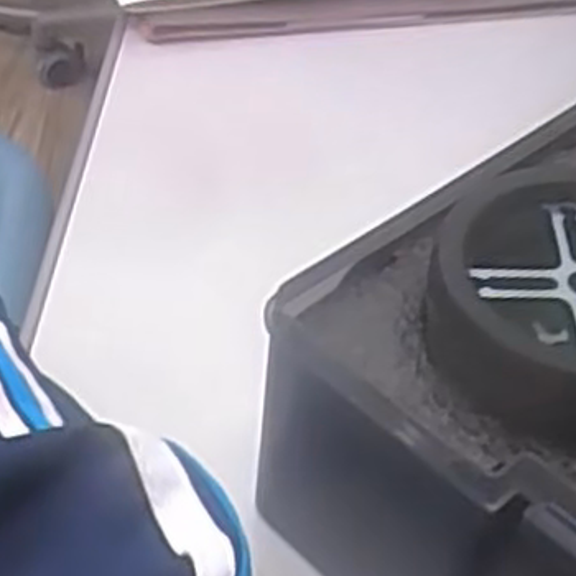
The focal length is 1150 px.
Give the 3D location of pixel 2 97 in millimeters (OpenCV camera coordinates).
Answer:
(-355, -237, 1407)

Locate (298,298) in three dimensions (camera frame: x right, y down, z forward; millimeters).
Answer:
(2, 2, 259)

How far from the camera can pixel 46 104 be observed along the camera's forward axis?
1.435 metres

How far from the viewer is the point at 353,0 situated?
48.3cm

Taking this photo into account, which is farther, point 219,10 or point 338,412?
point 219,10

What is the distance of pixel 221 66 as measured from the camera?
46.4 cm

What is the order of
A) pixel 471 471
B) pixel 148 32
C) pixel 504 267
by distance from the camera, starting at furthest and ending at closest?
pixel 148 32, pixel 504 267, pixel 471 471

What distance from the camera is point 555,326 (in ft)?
0.811

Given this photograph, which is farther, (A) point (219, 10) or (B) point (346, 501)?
(A) point (219, 10)

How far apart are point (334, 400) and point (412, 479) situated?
0.023 meters

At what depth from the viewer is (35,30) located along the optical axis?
4.794 feet

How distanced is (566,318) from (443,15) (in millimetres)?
282

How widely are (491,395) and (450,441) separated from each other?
0.015 metres

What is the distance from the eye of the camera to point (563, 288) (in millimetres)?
253

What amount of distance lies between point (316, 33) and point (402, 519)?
10.63 inches

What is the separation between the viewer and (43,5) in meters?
1.525

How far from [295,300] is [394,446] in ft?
0.133

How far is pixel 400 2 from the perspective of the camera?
0.493 m

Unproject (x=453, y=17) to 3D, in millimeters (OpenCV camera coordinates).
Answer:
(72, -118, 503)

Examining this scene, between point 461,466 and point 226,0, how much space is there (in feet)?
0.928

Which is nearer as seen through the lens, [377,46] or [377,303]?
[377,303]

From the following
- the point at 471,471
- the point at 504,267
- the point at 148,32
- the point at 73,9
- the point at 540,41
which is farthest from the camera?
the point at 73,9

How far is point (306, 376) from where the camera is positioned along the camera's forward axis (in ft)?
0.810
